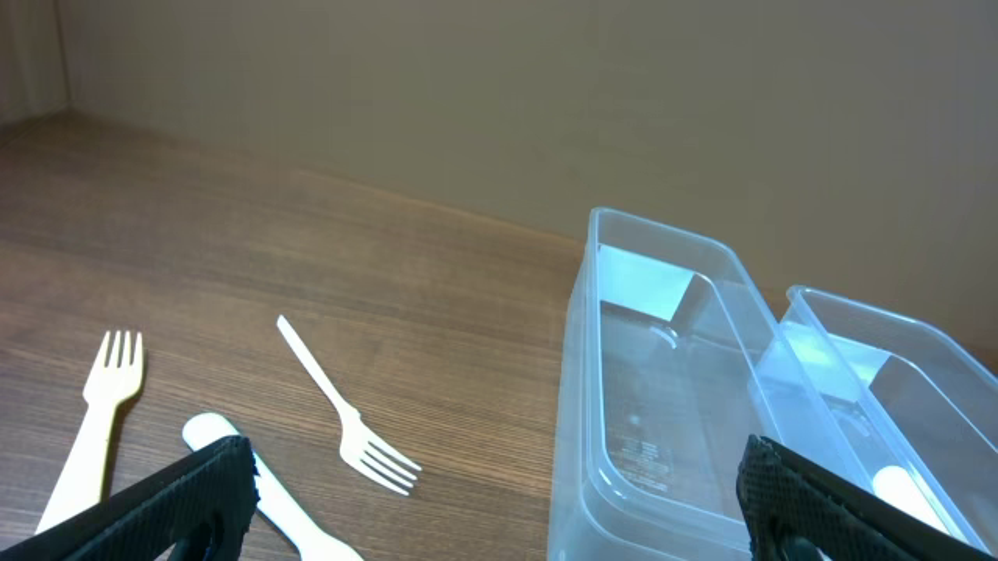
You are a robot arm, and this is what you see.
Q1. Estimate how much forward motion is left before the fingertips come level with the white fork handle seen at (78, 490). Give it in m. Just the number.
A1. 0.094

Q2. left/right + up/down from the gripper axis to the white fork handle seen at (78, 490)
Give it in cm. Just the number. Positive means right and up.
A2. -19.4, -11.5

